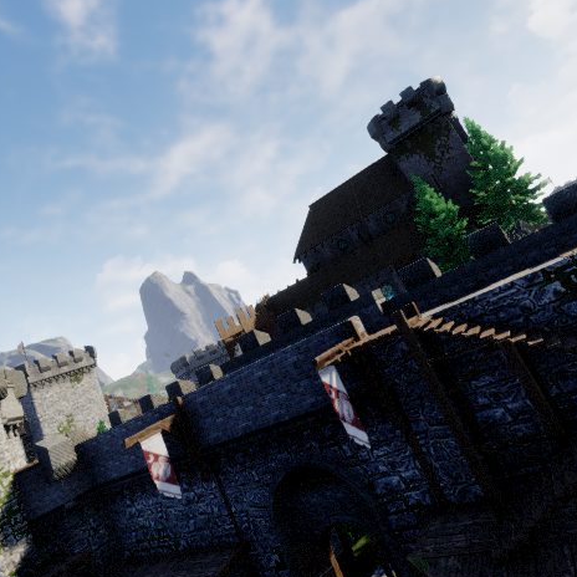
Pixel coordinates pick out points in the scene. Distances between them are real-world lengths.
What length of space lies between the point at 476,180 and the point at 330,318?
2041 centimetres

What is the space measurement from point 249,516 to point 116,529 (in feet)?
34.0

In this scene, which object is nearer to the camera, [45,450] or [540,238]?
[540,238]

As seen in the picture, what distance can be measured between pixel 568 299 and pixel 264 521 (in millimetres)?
15057

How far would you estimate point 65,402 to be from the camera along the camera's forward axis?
56.7m

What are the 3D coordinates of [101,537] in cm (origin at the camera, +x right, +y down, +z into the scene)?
(-1071, 1404, 2359)

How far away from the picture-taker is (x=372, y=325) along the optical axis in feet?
60.1

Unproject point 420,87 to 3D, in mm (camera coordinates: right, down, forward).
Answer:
(13015, -19928, 38139)

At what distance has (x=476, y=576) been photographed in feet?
36.0

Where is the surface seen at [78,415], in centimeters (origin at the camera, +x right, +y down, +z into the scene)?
(-3009, 1792, 5754)

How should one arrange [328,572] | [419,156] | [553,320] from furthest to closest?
[419,156]
[328,572]
[553,320]

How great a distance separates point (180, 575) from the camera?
18693 mm

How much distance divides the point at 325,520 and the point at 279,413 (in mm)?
5160

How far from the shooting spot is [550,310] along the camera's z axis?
1228 cm

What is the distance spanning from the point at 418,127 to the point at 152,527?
38.9 m

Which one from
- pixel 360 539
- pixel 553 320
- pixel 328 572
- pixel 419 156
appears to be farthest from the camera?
pixel 419 156

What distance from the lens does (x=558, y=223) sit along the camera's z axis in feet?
48.4

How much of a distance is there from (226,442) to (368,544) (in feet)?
34.3

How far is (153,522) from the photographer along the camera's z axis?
22333 mm

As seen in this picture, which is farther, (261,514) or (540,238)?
(261,514)

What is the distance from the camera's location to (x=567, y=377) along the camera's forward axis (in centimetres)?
1231

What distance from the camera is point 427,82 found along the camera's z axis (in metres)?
37.5

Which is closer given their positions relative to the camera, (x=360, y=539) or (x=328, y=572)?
(x=328, y=572)
